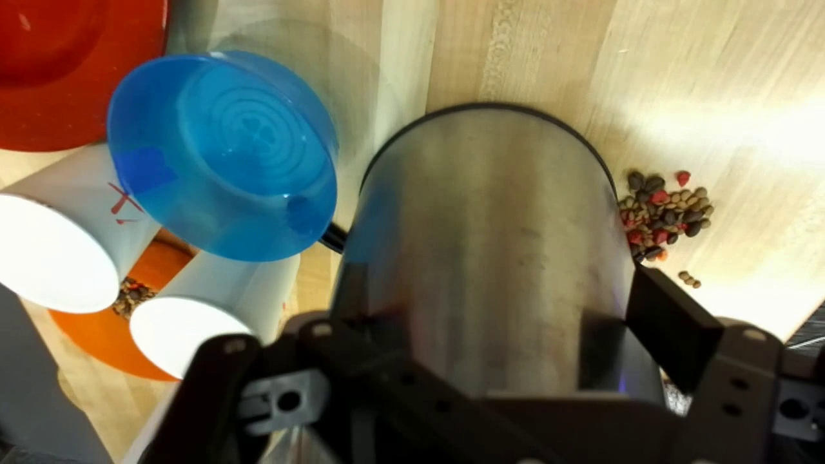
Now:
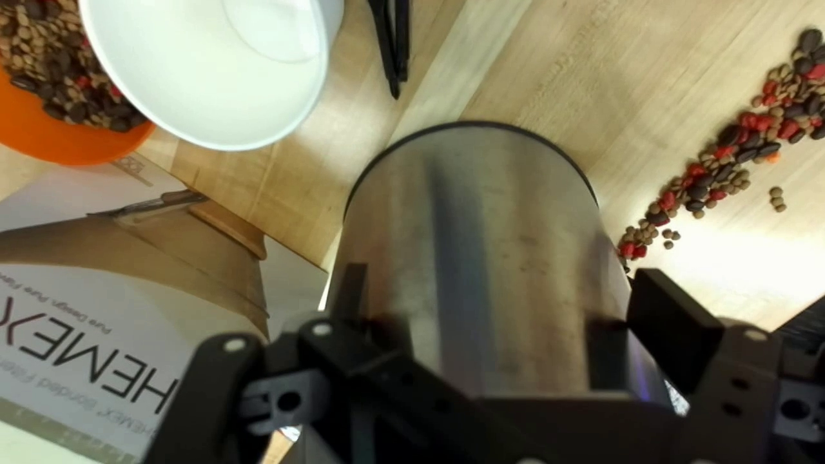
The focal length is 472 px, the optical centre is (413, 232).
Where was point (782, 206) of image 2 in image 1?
[696, 285]
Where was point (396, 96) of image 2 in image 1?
hidden
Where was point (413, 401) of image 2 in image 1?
on the gripper
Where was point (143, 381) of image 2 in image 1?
out of view
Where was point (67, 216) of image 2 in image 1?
hidden
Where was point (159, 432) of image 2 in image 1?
on the gripper
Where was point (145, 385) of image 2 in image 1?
out of view
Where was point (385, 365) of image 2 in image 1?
on the gripper
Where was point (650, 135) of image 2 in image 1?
hidden
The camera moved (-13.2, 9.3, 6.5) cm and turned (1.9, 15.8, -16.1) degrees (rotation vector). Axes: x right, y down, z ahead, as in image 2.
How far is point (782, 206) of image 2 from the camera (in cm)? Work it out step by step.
Match in image 1: (696, 285)
Lens distortion: small
With the camera's turn undone = (696, 285) rotated by (-1.9, -15.8, 16.1) degrees = (519, 346)
Disparity in x = 519 - 782 = -263 px
Pixels from centre = 519 - 413 = 106 px
Depth = (focal length * move right - pixels from centre * move ahead) / disparity = (472 * (-13.2) - 106 * 6.5) / (-263) = (-6230.4 - 689) / (-263) = -6919.4 / (-263) = 26.3 cm
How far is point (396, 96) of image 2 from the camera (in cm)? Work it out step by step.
Match in image 1: hidden, so can't triangulate
Depth ~ 24.1 cm
